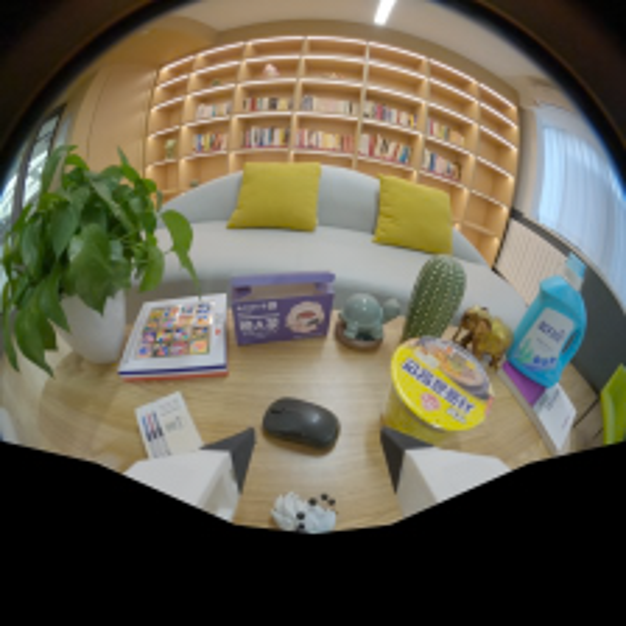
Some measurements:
Input: Suppose a robot drags the book at column 177, row 336 a little to the right. Relative to the image, is that toward the centre or away from the centre?
[a] toward the centre [b] away from the centre
Output: a
Input: Looking from the camera, should the label 'the figurine at column 364, row 319 is on the left of the card at column 166, row 423' be rejected?
[a] yes [b] no
Output: a
Input: Pulling the yellow-lidded tub at column 440, row 384 toward the side edge of the photo it's farthest from: left or right?
[a] right [b] left
Output: b
Input: If you guide a person facing the camera toward the yellow-lidded tub at column 440, row 384 by clock directions, with 12 straight ahead, is it closer to 9 o'clock or 3 o'clock?
[a] 3 o'clock [b] 9 o'clock
Output: b
Input: If this photo were flipped top-to-bottom, on which side would the cactus at column 434, row 297 appear, left or right?
[a] right [b] left
Output: a
Input: A curtain drawn across the picture starting from the left side would cover which first, the book at column 177, row 336 or the dark grey computer mouse at column 300, row 423?
[a] the dark grey computer mouse [b] the book
Output: b
